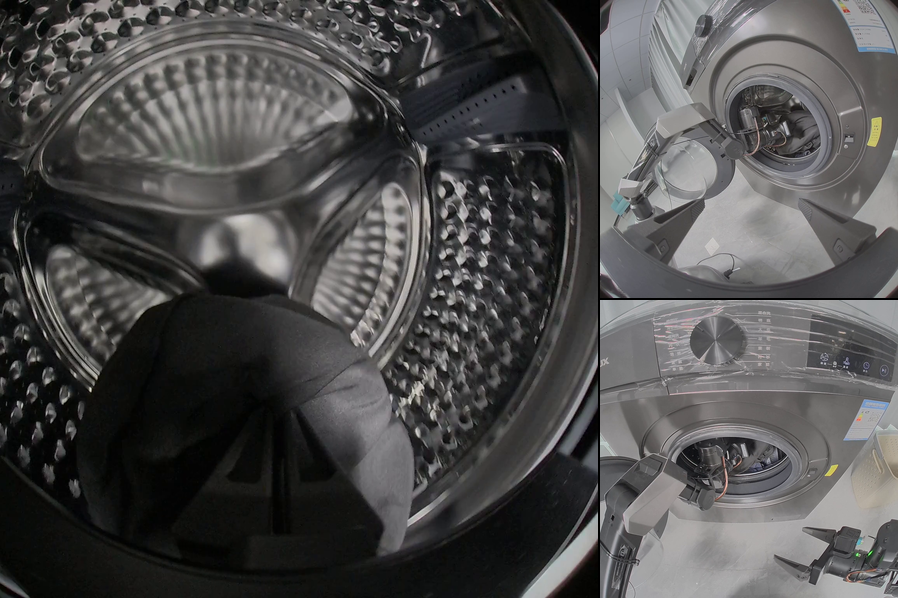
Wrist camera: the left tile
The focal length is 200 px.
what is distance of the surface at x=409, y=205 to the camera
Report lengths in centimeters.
Around 24.2 cm.

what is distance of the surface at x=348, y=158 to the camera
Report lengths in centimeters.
Around 17.2 cm.

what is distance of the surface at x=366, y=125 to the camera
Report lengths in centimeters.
Around 17.7 cm.

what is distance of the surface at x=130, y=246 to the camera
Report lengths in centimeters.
Around 12.9 cm.

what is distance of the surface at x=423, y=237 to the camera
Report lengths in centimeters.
Around 26.0 cm.

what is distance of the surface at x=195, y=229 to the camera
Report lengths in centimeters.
Around 13.8 cm.

